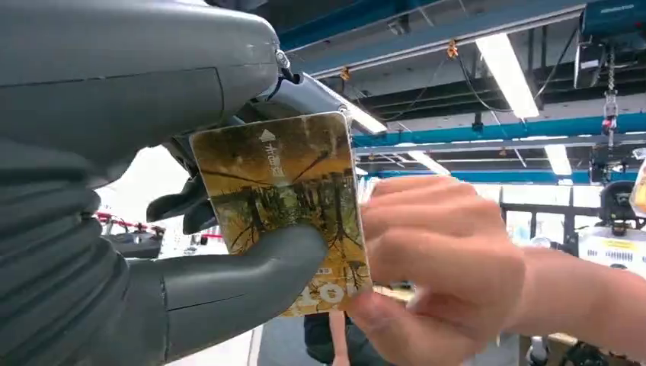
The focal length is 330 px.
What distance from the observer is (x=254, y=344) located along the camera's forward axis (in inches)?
20.80
